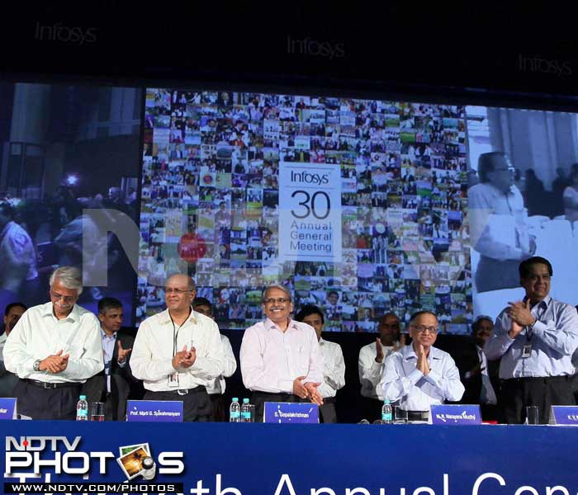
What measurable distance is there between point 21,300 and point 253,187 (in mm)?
1814

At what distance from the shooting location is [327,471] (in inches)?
119

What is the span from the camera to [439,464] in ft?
10.0

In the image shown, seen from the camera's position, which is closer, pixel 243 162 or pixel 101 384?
pixel 101 384

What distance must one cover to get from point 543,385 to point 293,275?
7.18ft

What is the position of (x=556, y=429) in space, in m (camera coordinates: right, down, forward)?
(1.02, 0.70, 3.14)

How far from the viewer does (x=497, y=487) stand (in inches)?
120

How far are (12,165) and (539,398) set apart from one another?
385 centimetres

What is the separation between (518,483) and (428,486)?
0.34 metres

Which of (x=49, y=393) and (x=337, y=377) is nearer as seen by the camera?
(x=49, y=393)

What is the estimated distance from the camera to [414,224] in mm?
6102

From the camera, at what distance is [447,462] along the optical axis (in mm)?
3064

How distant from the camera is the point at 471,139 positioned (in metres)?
6.23

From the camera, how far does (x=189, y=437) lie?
299 centimetres

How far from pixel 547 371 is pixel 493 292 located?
184cm

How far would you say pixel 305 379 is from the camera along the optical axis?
423 cm

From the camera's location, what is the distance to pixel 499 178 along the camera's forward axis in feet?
20.4

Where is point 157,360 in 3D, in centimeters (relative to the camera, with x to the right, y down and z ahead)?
(-64, 55, 400)

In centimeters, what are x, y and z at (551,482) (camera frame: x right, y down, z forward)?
(98, 88, 307)

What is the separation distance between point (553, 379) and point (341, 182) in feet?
7.77

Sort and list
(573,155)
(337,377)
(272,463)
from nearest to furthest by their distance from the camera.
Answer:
(272,463), (337,377), (573,155)

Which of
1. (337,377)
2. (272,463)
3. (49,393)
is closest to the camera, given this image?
(272,463)
